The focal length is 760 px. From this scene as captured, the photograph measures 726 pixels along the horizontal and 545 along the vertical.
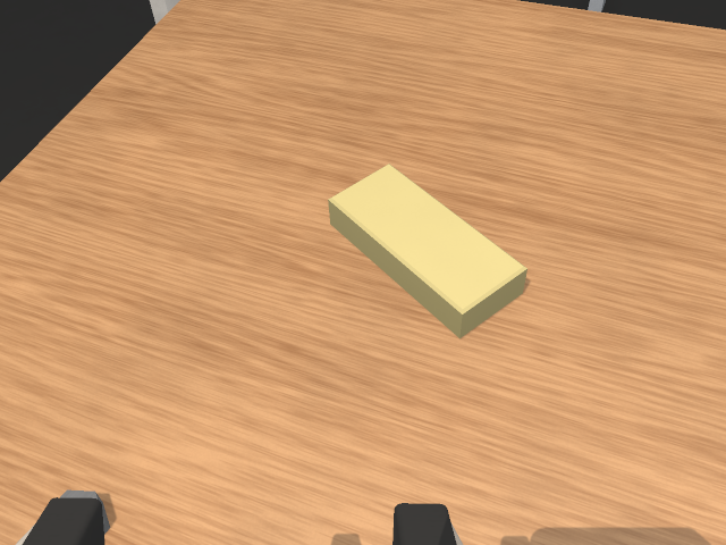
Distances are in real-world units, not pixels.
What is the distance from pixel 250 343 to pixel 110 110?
0.166 m

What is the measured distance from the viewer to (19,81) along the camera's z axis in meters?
1.875

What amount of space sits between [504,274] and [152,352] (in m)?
0.131

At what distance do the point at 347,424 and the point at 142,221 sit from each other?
0.435ft

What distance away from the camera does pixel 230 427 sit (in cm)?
25.4

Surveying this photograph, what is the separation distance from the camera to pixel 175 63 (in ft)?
1.302

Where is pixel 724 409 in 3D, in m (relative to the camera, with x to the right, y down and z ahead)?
(0.117, 0.044, 0.254)

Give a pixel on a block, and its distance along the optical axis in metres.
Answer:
(427, 249), 0.282 metres

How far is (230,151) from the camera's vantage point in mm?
348

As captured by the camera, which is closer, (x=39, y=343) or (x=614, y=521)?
(x=614, y=521)

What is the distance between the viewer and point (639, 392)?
0.848ft

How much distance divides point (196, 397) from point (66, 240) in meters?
0.103

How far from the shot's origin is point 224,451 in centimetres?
24.8

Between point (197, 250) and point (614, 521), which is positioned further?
point (197, 250)

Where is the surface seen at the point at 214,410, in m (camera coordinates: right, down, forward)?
(-0.051, 0.047, 0.259)

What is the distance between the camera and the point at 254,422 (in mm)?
255

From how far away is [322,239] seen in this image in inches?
12.19
